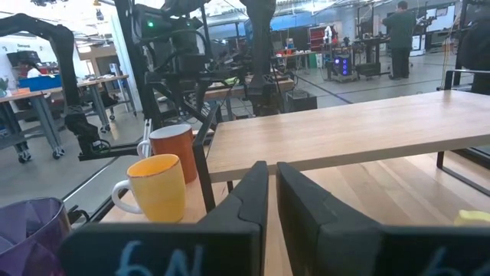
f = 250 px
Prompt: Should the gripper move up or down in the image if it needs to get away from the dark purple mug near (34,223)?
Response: up

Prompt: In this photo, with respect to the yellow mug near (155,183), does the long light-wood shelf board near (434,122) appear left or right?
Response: right

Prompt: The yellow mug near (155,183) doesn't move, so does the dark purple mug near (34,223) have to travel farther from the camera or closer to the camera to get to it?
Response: farther

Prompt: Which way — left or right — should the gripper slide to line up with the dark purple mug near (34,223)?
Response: left

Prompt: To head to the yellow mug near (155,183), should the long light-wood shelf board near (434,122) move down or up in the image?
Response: down

